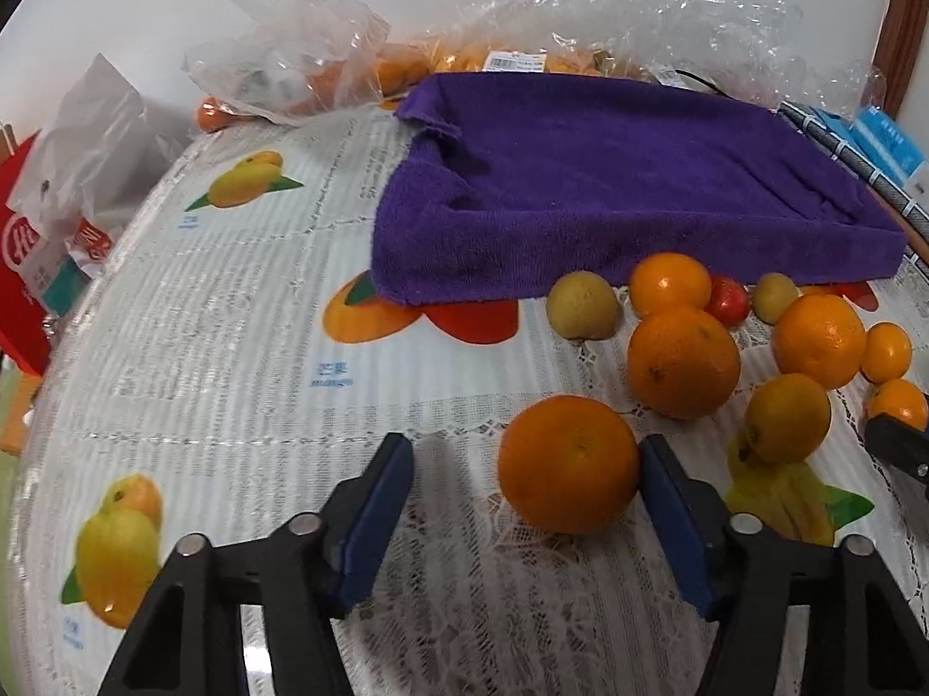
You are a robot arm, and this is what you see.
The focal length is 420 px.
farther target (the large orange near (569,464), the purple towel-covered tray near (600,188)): purple towel-covered tray
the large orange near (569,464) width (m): 0.038
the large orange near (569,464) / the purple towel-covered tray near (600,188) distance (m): 0.179
